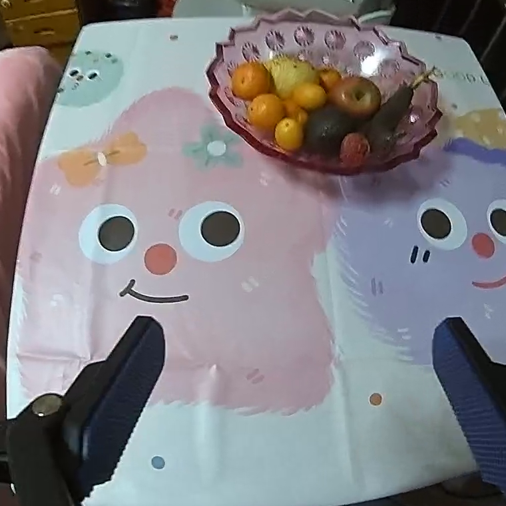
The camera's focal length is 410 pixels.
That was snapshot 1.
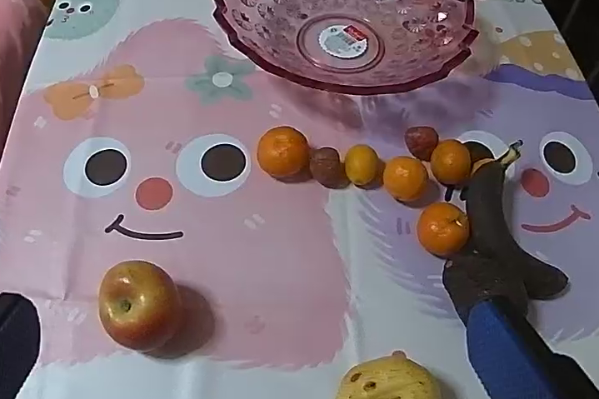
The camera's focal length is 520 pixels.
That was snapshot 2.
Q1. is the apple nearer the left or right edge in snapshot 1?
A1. Right

